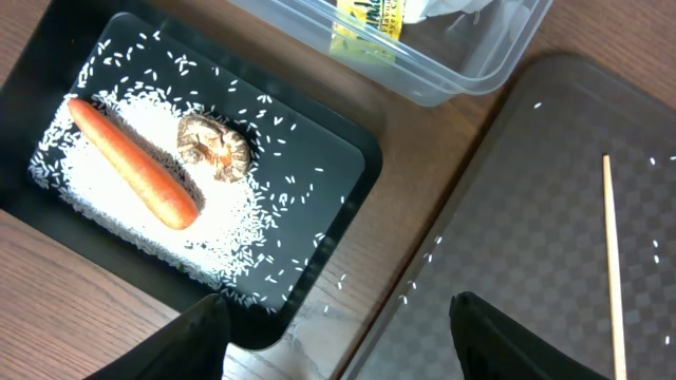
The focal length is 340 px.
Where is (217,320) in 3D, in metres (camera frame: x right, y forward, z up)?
(-0.032, 0.088, -0.033)

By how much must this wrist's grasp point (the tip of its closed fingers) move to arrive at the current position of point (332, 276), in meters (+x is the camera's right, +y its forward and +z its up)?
(-0.006, 0.200, -0.040)

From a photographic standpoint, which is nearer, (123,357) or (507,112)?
(123,357)

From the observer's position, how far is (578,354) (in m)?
0.293

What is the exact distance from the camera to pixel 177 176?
0.287 m

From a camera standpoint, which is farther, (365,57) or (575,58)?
(575,58)

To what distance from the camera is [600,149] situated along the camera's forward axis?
290 millimetres

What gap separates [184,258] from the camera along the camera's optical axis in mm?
291

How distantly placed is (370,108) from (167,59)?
0.176 m

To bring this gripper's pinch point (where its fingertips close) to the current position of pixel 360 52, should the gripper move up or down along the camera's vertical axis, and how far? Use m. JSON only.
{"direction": "up", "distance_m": 0.128}

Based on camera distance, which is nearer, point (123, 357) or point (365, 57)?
point (123, 357)

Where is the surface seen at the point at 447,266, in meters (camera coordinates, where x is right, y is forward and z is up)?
(0.091, 0.292, -0.065)

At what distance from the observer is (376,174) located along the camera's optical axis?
0.940ft

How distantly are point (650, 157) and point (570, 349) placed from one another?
0.178m

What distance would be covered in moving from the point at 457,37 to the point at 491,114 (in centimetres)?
7.2

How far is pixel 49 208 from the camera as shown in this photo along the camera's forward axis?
285mm

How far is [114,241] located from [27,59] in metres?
0.152

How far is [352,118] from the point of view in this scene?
29.2 cm

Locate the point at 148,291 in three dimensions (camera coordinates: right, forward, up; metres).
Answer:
(-0.153, 0.271, -0.081)

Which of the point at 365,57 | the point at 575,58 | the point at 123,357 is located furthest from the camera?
the point at 575,58

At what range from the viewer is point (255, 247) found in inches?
11.45

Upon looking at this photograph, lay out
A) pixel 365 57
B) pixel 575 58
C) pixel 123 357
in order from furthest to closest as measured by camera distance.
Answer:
pixel 575 58, pixel 365 57, pixel 123 357

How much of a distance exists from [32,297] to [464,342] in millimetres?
373

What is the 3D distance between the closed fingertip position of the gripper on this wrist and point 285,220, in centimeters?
20.1

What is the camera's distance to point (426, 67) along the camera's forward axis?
0.633ft

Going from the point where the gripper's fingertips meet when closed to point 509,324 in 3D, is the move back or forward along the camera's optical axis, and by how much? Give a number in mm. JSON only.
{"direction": "back", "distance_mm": 23}

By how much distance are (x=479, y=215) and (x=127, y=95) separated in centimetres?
31.6
